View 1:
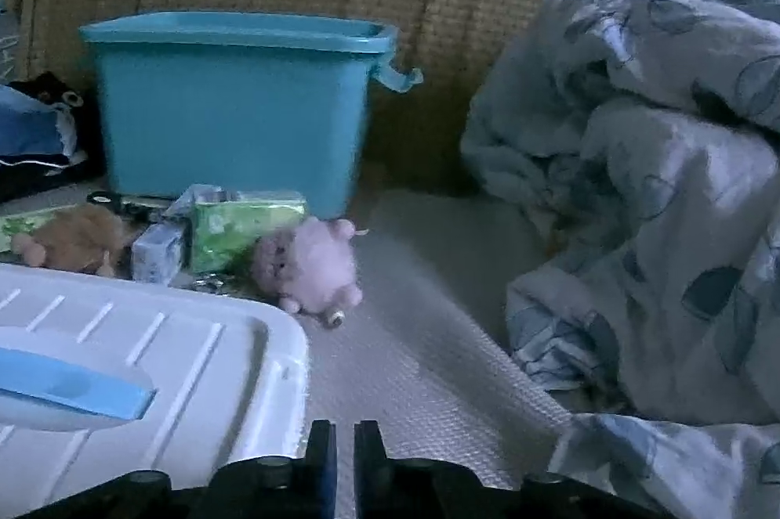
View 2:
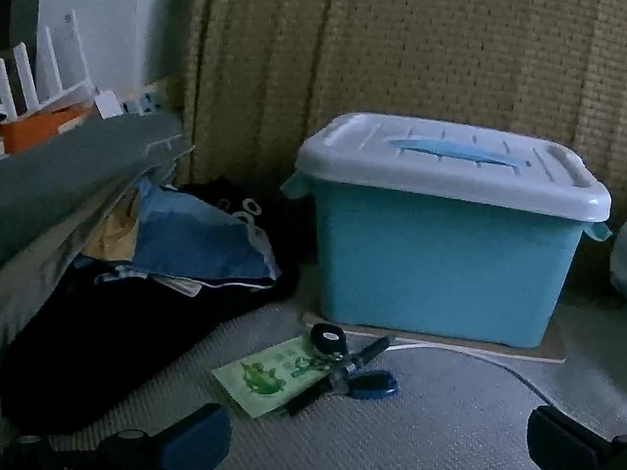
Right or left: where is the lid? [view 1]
left
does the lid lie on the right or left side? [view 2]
right
